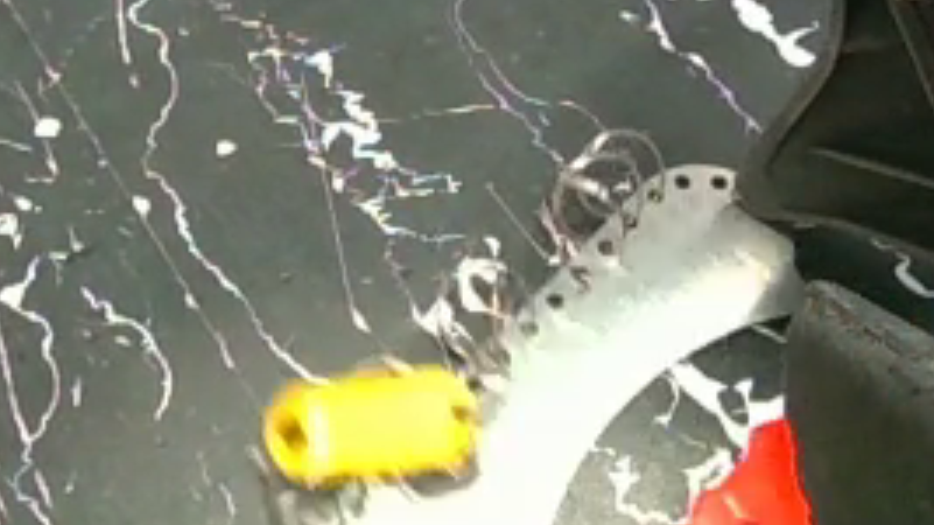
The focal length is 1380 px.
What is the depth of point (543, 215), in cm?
35.5
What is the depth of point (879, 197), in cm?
31.2
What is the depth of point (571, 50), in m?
0.381
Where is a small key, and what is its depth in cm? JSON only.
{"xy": [372, 425], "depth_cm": 31.0}
